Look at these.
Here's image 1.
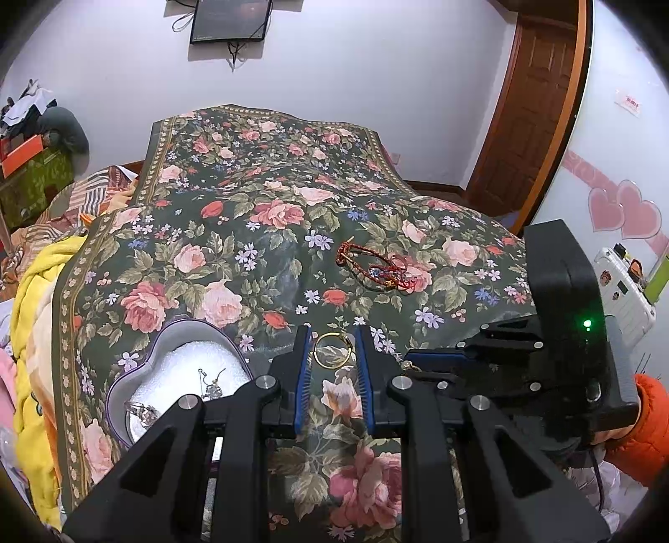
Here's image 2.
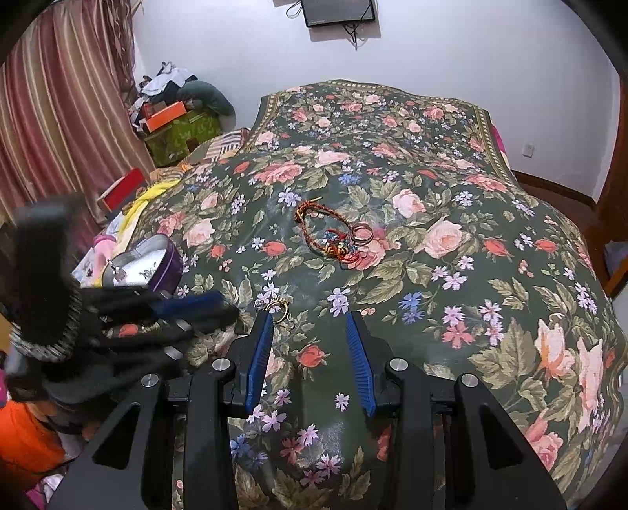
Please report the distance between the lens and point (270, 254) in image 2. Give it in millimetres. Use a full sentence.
Along the camera's viewing axis, point (270, 254) in image 2 is 240 millimeters out.

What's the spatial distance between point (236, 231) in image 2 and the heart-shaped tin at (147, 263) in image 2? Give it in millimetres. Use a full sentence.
Point (236, 231) in image 2 and the heart-shaped tin at (147, 263) in image 2 sit about 110 millimeters from each other.

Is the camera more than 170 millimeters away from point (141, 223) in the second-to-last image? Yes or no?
yes

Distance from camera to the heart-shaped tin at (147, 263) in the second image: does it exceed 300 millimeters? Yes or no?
no

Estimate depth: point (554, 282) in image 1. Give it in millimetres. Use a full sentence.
The distance between the lens and point (554, 282) in image 1 is 65 millimeters.

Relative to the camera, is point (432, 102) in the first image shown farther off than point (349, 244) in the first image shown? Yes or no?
yes

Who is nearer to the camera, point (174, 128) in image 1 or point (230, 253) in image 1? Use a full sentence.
In the depth comparison of point (174, 128) in image 1 and point (230, 253) in image 1, the closer one is point (230, 253) in image 1.

